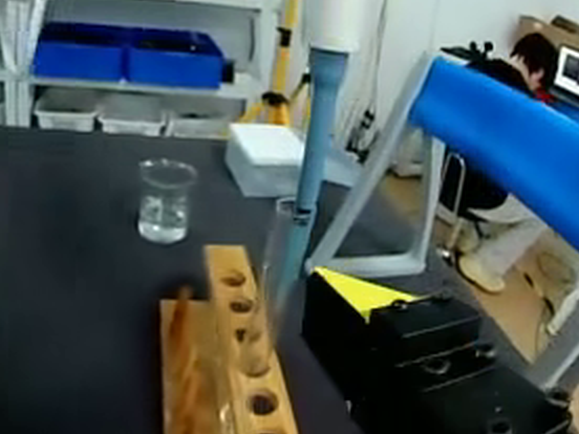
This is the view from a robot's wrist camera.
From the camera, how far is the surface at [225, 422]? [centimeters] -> roughly 30.2 centimeters
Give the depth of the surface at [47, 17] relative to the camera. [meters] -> roughly 1.893 meters
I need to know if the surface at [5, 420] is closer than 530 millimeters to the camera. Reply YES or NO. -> YES
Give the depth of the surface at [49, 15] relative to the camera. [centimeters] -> roughly 189.9 centimeters
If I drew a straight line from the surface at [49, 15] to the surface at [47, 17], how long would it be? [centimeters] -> roughly 1.8 centimeters
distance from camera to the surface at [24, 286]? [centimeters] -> roughly 38.2 centimeters
